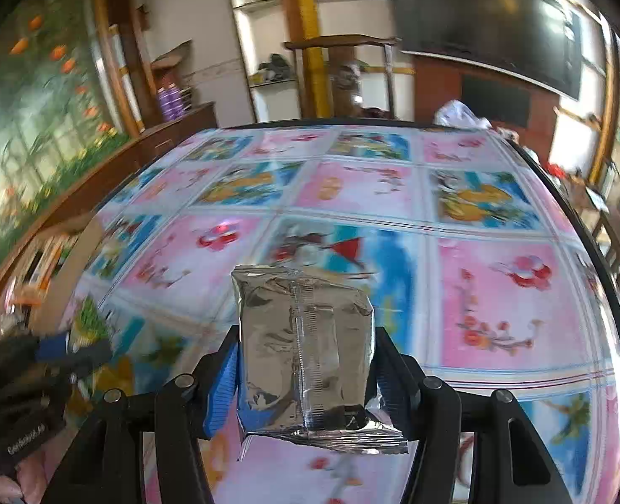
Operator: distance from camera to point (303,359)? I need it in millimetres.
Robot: Roughly 95 mm.
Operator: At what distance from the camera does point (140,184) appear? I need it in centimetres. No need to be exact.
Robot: Point (140,184) sits about 41 cm away.
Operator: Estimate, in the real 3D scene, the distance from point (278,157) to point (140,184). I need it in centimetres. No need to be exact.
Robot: About 28 cm.
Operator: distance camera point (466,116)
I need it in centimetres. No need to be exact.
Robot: It's 107 cm away.
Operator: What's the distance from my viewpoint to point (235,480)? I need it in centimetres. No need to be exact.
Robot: It's roughly 10 cm from the lens.
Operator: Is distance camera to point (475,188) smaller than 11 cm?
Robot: No.
